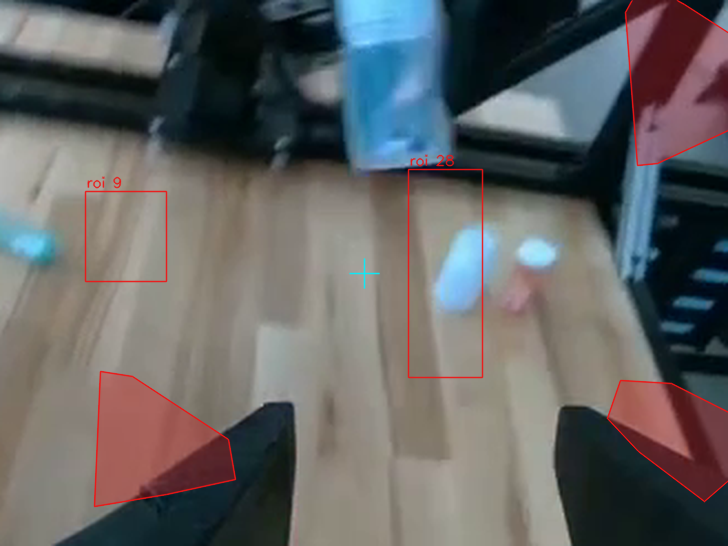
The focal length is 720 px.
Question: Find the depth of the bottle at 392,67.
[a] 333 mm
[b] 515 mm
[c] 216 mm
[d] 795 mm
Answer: c

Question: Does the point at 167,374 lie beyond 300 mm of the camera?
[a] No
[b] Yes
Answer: b

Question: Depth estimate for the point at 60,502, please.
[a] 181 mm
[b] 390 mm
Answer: b

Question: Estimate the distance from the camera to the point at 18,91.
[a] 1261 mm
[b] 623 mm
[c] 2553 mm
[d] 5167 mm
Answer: b

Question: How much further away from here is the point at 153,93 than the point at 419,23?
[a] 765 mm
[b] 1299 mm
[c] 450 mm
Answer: c

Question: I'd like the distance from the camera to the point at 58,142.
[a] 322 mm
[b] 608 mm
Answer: b

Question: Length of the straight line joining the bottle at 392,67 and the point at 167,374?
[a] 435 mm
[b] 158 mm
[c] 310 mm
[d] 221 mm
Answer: c

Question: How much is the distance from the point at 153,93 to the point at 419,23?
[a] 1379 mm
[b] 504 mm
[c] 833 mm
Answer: b

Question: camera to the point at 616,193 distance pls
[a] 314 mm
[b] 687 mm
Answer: b

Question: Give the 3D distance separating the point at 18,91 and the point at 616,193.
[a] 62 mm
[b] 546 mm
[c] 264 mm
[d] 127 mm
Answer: b

